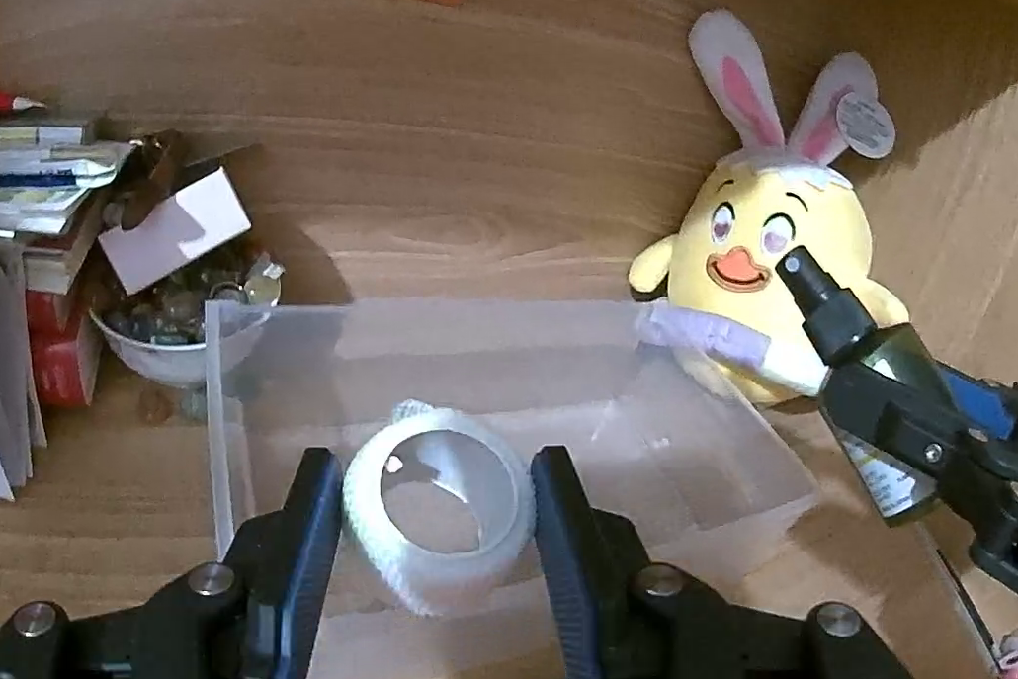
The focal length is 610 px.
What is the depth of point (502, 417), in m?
0.359
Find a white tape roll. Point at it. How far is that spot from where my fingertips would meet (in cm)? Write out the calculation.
Where the fingertips would meet: at (437, 469), depth ≈ 13.1 cm
White tape roll: at (490, 482), depth ≈ 11.9 cm
Ahead = object depth − fingertip depth = 11.9 − 13.1 = -1.2 cm
Right of the fingertips ≈ 1.1 cm
Down from the fingertips ≈ 0.0 cm
Straight-line distance = √(ahead² + right² + down²) = √((-1.2)² + 1.1² + 0.0²) = 1.6 cm
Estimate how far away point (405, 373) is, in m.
0.320
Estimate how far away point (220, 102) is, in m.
0.317
